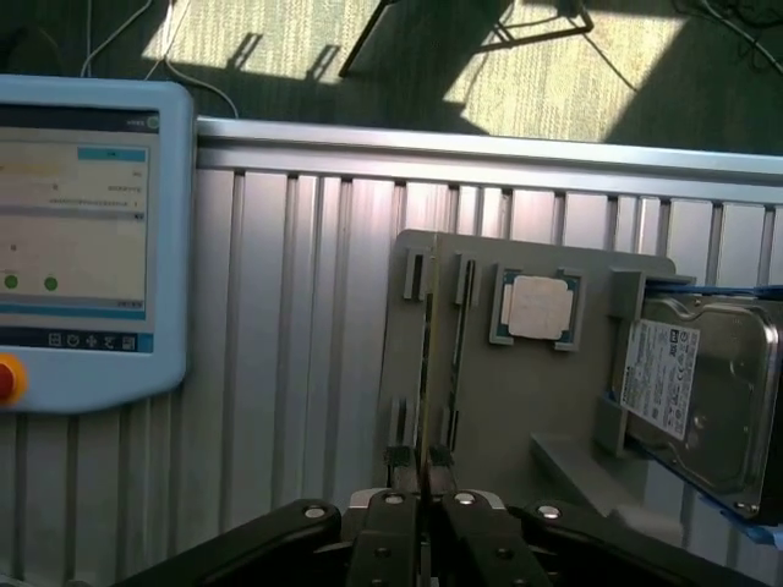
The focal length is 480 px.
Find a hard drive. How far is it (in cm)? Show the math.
Pixel: (718, 439)
Edges: (697, 295), (697, 487)
Size in the image = 487 − 295 = 192 px
Actual size ≈ 10.3 cm
Depth = focal length × actual size ÷ size in the image = 480 × 10.3 ÷ 192 = 25.8 cm
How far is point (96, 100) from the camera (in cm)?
31.9
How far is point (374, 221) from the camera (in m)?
0.359
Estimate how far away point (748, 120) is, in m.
1.187
